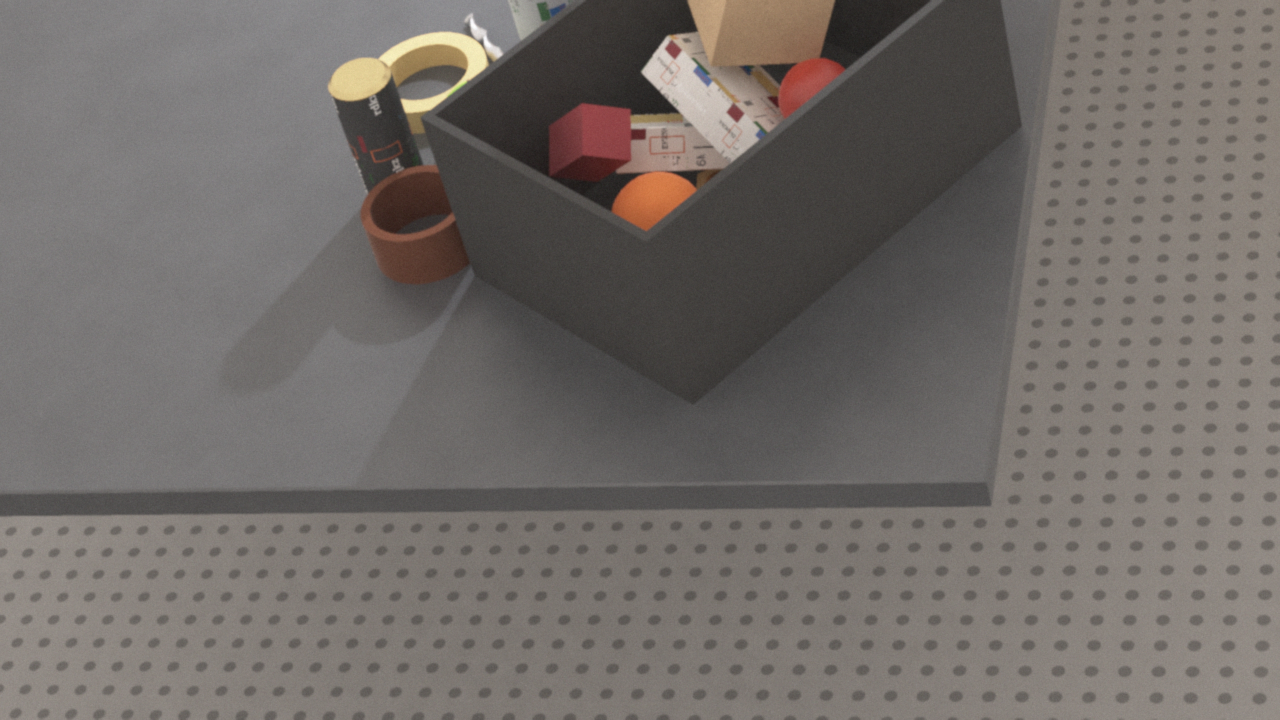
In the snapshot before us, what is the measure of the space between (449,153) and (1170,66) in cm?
139.1

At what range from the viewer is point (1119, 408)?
3.16 m

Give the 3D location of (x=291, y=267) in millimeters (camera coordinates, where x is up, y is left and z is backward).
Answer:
(77, 290, -2552)

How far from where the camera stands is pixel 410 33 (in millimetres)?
2751

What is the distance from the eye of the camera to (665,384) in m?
2.35

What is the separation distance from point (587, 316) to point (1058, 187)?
1176 millimetres

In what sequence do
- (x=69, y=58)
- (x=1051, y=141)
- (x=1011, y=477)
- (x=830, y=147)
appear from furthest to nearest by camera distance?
(x=1051, y=141) → (x=1011, y=477) → (x=69, y=58) → (x=830, y=147)

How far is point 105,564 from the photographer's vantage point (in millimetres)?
3322

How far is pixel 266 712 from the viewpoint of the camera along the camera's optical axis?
311.7 cm

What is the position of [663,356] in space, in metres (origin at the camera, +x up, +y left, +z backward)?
(0.003, -0.018, -2.318)

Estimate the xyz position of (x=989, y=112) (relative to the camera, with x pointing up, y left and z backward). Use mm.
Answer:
(197, -279, -2443)

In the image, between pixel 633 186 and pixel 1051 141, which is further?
pixel 1051 141

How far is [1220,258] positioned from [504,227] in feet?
3.80

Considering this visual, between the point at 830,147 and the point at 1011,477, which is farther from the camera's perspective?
the point at 1011,477

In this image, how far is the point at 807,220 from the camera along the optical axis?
233.8 cm

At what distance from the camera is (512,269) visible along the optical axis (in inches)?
95.64

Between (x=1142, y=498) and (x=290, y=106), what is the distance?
95.9 cm

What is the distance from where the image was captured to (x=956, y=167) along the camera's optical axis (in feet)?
8.01

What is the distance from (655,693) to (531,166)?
2.424 feet

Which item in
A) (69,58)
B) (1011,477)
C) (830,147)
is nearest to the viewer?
(830,147)

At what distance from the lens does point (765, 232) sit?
230.8 cm

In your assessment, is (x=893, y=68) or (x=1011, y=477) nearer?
(x=893, y=68)

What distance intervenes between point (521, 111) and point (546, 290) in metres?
0.15
